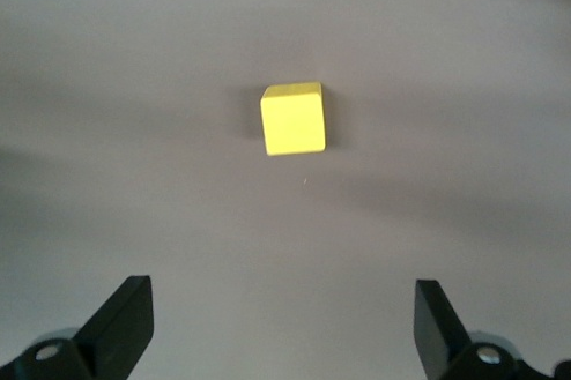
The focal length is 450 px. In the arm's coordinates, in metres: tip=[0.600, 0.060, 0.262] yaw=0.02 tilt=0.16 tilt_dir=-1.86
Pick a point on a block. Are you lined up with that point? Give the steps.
Block: at (293, 119)
Going straight down, the gripper lands at: (313, 131)
Error right in the image: about -0.017 m
Error up in the image: about 0.010 m
Image right, in the arm's axes = (cos(yaw), sin(yaw)) = (cos(0.02), sin(0.02)) = (1.000, 0.020)
Image up, in the arm's axes = (-sin(yaw), cos(yaw)) = (-0.020, 1.000)
Move = error right * image right + error up * image up = -0.017 * (1.000, 0.020) + 0.010 * (-0.020, 1.000) = (-0.017, 0.010) m
Target = tip + move = (0.600, 0.060) + (-0.017, 0.010) = (0.583, 0.070) m
Length of the move = sqrt((-0.017)^2 + 0.010^2) = 0.01972 m
Lined up (within 0.02 m)? 0.01972 < 0.02, so yes
